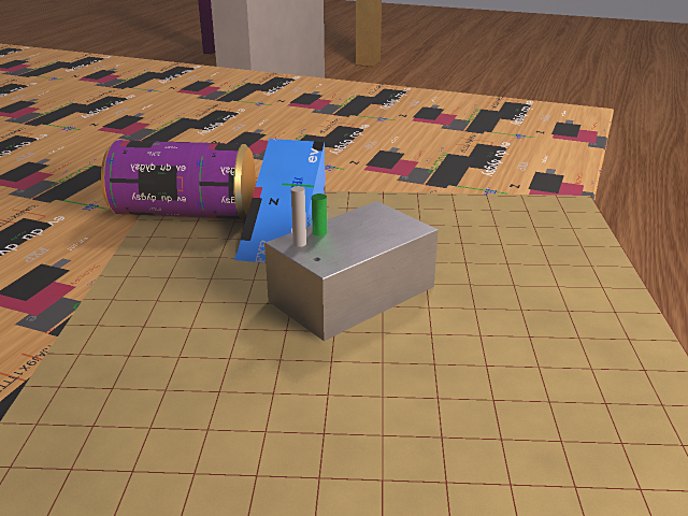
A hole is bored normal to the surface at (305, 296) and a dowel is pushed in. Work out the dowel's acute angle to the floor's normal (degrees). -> roughly 90°
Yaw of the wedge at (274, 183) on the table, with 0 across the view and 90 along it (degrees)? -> roughly 80°
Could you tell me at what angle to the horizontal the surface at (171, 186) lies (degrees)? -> roughly 77°
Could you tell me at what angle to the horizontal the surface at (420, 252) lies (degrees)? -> roughly 90°
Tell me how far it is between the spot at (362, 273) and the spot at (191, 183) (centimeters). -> roughly 20.1 centimetres
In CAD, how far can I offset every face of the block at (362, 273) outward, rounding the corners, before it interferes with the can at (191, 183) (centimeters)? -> roughly 10.8 centimetres
